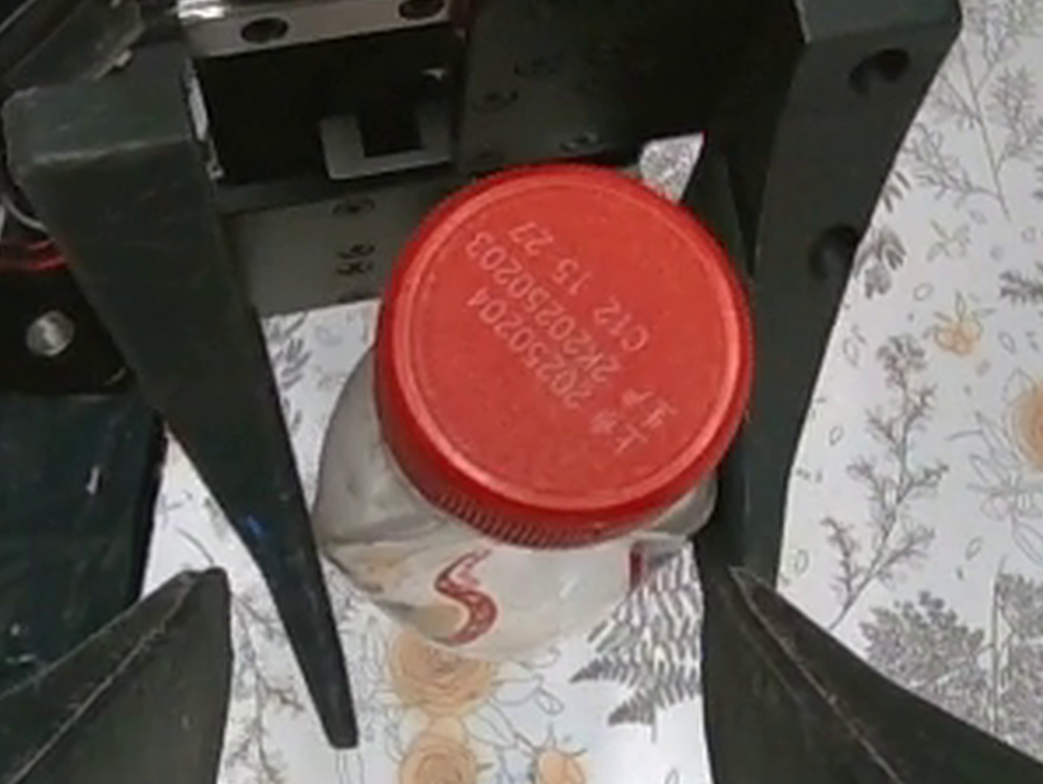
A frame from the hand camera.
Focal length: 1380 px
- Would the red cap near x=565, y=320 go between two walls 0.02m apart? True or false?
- False
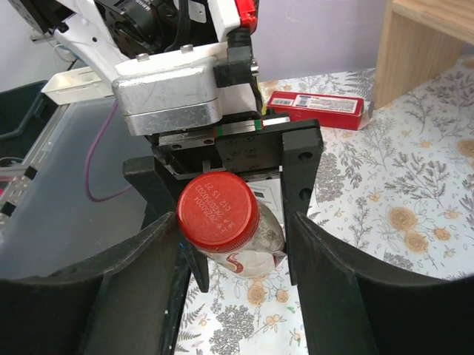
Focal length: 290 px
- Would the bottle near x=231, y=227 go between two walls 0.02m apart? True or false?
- False
